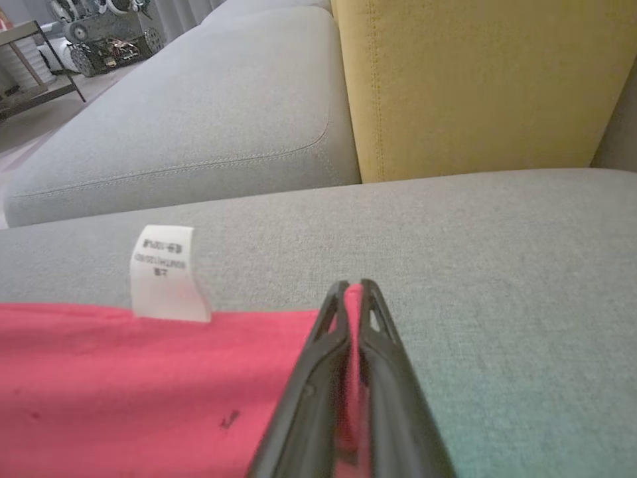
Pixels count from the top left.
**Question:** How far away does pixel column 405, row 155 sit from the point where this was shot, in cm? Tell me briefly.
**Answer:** About 39.8 cm.

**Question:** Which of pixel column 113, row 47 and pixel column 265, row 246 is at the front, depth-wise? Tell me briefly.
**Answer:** Pixel column 265, row 246, I think.

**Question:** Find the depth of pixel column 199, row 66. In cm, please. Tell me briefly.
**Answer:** The depth is 70.9 cm.

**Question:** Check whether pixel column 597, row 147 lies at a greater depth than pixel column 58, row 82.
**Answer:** No

